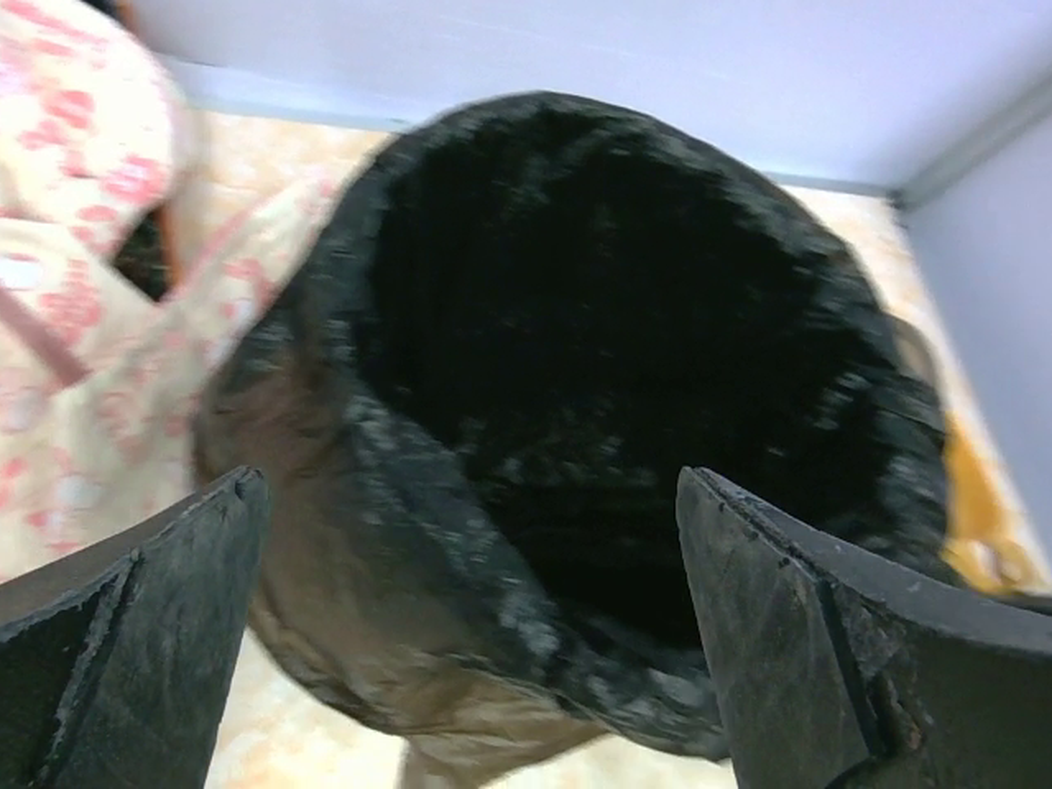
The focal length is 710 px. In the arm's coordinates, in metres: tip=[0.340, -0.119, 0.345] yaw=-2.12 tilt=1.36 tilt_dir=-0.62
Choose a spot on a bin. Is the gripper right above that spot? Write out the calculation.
Bin: at (617, 329)
Where the gripper would land: (407, 554)
Gap right in the picture ≈ 0.136 m
Gap up in the picture ≈ 0.163 m
Picture right, in the arm's axes = (cos(yaw), sin(yaw)) = (cos(-2.12), sin(-2.12)) = (-0.522, -0.853)
Picture up, in the arm's axes = (-sin(yaw), cos(yaw)) = (0.853, -0.522)
Move = gap right × picture right + gap up × picture up = 0.136 × (-0.522, -0.853) + 0.163 × (0.853, -0.522) = (0.068, -0.201) m
Target = tip + move = (0.340, -0.119) + (0.068, -0.201) = (0.408, -0.320) m
Length of the move = √(0.068² + (-0.201)²) = 0.212 m
Lined up (within 0.02 m)? 0.212 ≥ 0.02, so no
